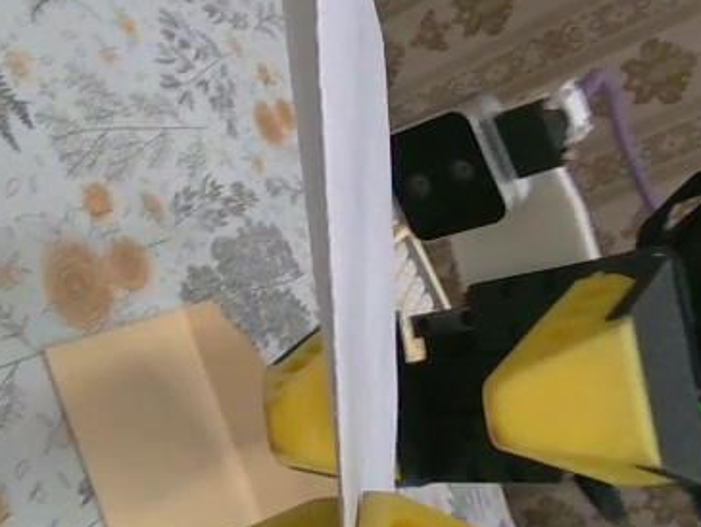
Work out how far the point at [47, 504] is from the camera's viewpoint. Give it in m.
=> 0.313 m
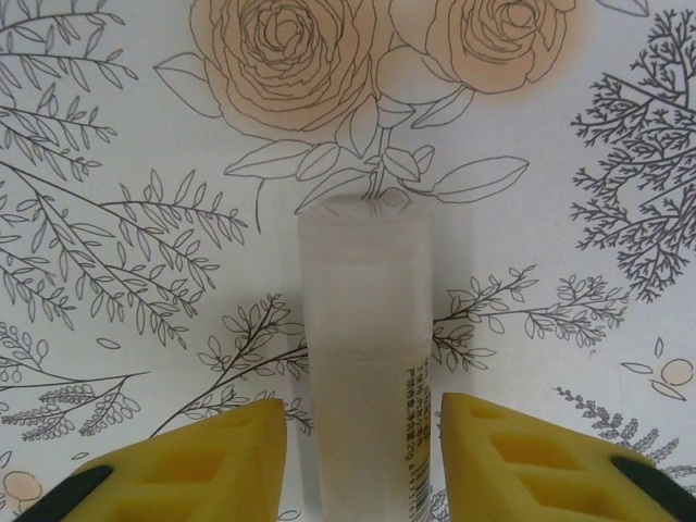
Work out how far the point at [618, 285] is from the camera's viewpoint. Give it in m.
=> 0.095 m
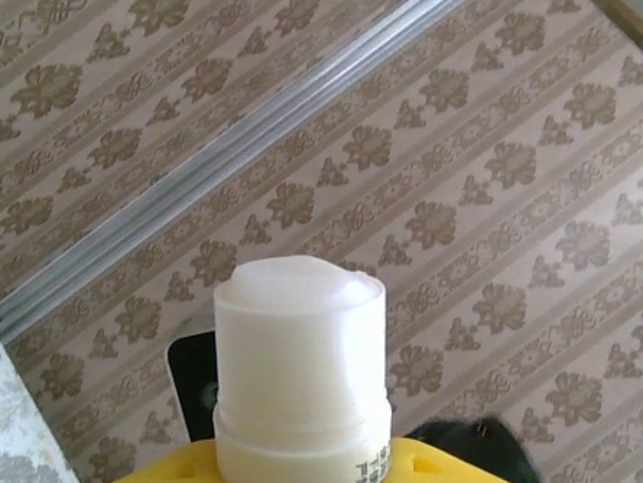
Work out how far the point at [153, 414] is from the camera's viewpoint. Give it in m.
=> 0.749 m
